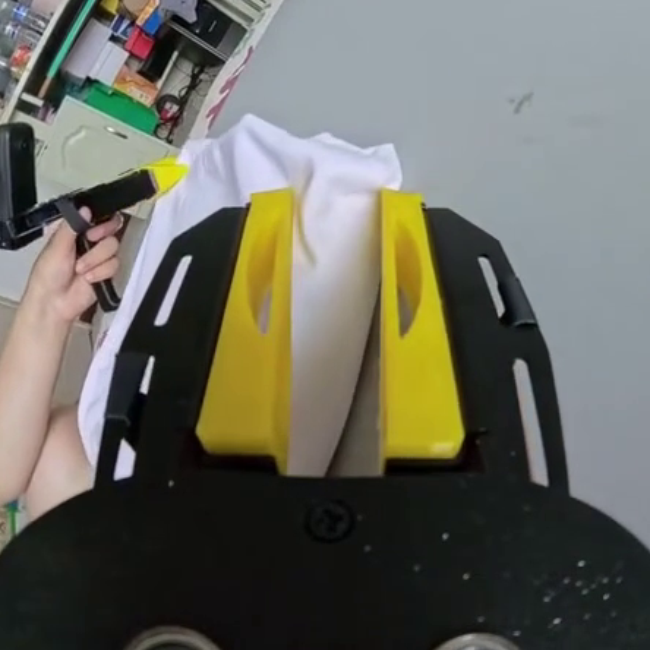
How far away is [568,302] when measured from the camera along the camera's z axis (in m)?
0.101

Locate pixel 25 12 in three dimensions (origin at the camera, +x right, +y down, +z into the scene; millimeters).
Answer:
(-1429, -1316, 1228)

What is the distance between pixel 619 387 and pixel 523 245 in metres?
0.049

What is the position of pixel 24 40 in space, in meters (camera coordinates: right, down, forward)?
(-1.447, -1.208, 1.306)

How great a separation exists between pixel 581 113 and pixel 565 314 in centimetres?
6.1

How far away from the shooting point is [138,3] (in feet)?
4.792

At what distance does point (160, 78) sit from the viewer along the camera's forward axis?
196.6 cm

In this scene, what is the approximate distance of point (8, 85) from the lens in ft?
4.981

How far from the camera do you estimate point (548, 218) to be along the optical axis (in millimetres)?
108

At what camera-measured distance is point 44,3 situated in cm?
123.4

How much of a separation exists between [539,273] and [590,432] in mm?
46

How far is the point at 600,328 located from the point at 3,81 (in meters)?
2.533

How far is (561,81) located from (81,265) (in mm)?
386

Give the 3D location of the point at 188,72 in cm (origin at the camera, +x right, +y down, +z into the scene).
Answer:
(-86.3, -149.5, 212.2)

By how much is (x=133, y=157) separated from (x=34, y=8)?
90.7 centimetres

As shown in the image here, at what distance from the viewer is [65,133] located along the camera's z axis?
1.618m

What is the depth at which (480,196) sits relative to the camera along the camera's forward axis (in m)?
0.128

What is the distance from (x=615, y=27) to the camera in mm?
89
